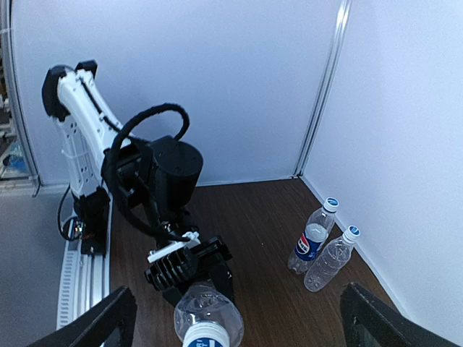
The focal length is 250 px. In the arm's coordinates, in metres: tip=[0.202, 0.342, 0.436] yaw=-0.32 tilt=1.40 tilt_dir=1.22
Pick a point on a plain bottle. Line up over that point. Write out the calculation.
Plain bottle: at (207, 319)
Spot straight below the gripper: (219, 344)
Offset right in the picture ≈ -0.007 m
Offset up in the picture ≈ 0.025 m
Picture right, in the arm's axes = (cos(yaw), sin(yaw)) = (cos(-0.32), sin(-0.32)) = (0.949, -0.315)
Picture up, in the arm's axes = (-sin(yaw), cos(yaw)) = (0.315, 0.949)
Move = offset right · picture right + offset up · picture up = -0.007 · (0.949, -0.315) + 0.025 · (0.315, 0.949) = (0.001, 0.026) m
Target = tip + move = (0.202, 0.342) + (0.001, 0.026) = (0.203, 0.368) m
Distance to move = √(0.001² + 0.026²) = 0.026 m
Already lined up (within 0.02 m)? 0.026 ≥ 0.02, so no
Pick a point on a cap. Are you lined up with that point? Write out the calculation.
Cap: at (207, 334)
Spot straight below the gripper: (219, 344)
Offset right in the picture ≈ -0.008 m
Offset up in the picture ≈ 0.007 m
Picture right, in the arm's axes = (cos(yaw), sin(yaw)) = (cos(-0.32), sin(-0.32)) = (0.949, -0.315)
Picture up, in the arm's axes = (-sin(yaw), cos(yaw)) = (0.315, 0.949)
Move = offset right · picture right + offset up · picture up = -0.008 · (0.949, -0.315) + 0.007 · (0.315, 0.949) = (-0.005, 0.009) m
Target = tip + move = (0.202, 0.342) + (-0.005, 0.009) = (0.197, 0.351) m
Distance to move = √((-0.005)² + 0.009²) = 0.010 m
Lined up (within 0.02 m)? 0.010 < 0.02, so yes
